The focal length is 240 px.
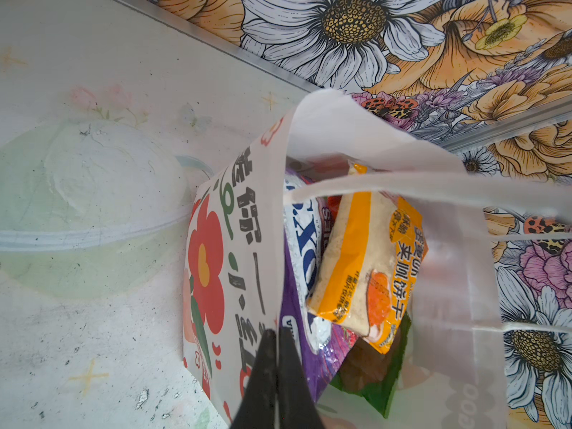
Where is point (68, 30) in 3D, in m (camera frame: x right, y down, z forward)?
(-0.262, -0.207, 0.274)

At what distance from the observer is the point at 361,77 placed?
50.7cm

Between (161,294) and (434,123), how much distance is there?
0.764 m

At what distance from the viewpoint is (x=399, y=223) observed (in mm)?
167

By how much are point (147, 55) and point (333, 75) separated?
13.75 inches

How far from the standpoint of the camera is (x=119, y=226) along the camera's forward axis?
277mm

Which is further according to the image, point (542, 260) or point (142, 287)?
point (542, 260)

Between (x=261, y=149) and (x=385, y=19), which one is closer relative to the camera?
(x=261, y=149)

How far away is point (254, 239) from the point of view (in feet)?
0.366

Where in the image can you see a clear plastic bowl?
(65, 207)

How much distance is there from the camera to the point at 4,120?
23.4cm

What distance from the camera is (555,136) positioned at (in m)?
0.607

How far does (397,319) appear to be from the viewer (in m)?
0.159

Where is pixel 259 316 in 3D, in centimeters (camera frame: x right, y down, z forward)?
(-1.2, 4.1, 10.7)

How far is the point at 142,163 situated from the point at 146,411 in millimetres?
269

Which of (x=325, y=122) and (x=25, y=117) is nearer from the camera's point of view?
(x=325, y=122)

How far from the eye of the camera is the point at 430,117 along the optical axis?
657 mm

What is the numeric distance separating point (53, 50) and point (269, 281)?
370 millimetres
